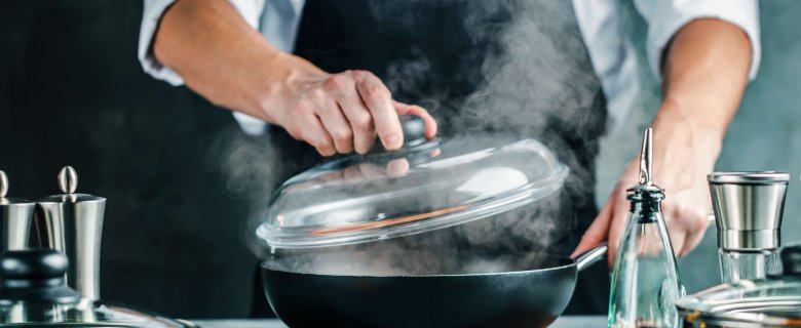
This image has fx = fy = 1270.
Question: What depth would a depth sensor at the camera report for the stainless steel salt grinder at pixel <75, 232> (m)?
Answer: The depth of the stainless steel salt grinder at pixel <75, 232> is 1.19 meters.

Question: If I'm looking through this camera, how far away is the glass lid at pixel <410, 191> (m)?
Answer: The range from the camera to the glass lid at pixel <410, 191> is 1.20 meters.

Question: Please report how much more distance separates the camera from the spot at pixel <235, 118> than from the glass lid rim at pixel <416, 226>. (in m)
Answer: The spot at pixel <235, 118> sits deeper in the scene than the glass lid rim at pixel <416, 226>, by 0.36 meters.

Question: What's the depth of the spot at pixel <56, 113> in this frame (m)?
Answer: The spot at pixel <56, 113> lies at roughly 1.52 meters from the camera.

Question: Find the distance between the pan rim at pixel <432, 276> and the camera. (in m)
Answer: The pan rim at pixel <432, 276> appears at a camera distance of 1.08 meters.

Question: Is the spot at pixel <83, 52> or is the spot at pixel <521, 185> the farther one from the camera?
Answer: When the spot at pixel <83, 52> and the spot at pixel <521, 185> are compared by camera distance, the farther is the spot at pixel <83, 52>.

